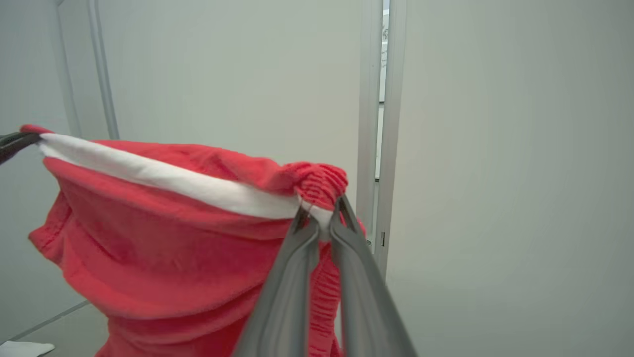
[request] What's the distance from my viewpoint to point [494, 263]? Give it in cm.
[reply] 45.1 cm
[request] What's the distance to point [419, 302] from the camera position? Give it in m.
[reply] 0.534 m
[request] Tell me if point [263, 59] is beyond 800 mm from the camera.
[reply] No
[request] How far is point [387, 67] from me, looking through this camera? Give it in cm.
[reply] 44.1 cm
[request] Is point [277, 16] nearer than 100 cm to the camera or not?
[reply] Yes
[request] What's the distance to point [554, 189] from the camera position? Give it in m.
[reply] 0.383 m
